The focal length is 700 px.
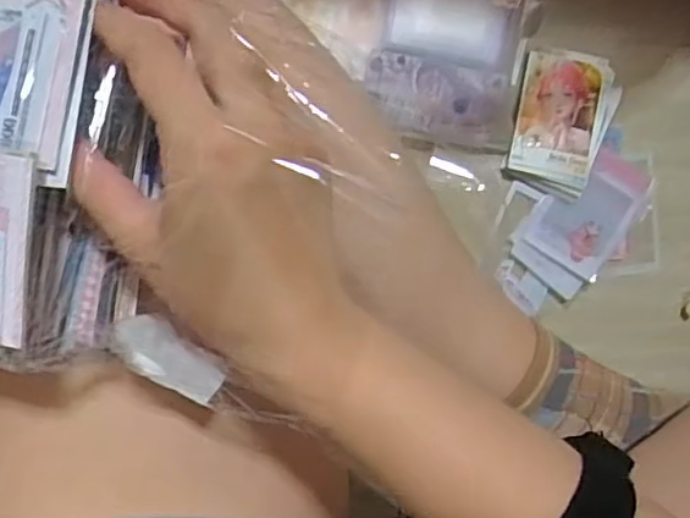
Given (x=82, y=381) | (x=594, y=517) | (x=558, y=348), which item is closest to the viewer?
(x=594, y=517)

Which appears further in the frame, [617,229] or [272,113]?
[617,229]

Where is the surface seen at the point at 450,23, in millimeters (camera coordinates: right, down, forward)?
(65, -146, 432)

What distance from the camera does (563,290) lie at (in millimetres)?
481

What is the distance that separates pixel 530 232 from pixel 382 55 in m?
0.16

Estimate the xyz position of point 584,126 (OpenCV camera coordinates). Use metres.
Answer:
(0.161, -0.089, 0.463)

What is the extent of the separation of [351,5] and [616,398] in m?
0.30

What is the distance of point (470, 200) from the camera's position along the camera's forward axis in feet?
1.56

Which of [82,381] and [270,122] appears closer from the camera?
[270,122]

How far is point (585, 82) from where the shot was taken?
467 millimetres

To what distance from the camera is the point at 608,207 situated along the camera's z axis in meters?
0.47

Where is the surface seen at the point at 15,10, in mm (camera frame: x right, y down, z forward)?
(-117, -88, 255)

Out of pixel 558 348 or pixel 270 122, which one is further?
pixel 558 348

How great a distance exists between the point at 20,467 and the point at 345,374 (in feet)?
0.57

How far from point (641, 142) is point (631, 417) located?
0.19m

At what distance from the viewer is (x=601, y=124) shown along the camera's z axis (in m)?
0.47

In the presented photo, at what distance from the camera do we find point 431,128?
1.489 feet

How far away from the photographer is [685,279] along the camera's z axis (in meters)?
0.50

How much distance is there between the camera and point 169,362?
284mm

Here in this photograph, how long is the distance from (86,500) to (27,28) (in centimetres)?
20.6

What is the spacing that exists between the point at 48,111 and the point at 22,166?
2.3cm

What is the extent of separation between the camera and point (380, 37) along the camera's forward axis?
1.406 feet

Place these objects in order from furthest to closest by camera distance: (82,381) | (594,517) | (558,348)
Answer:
(558,348) → (82,381) → (594,517)
